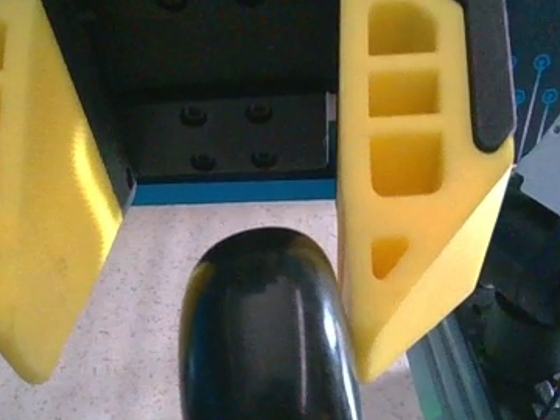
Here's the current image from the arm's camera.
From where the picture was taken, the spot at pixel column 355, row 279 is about 83 mm away.
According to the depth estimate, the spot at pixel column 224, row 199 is 694 mm from the camera.
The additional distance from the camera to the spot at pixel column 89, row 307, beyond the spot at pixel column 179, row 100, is 388 mm.
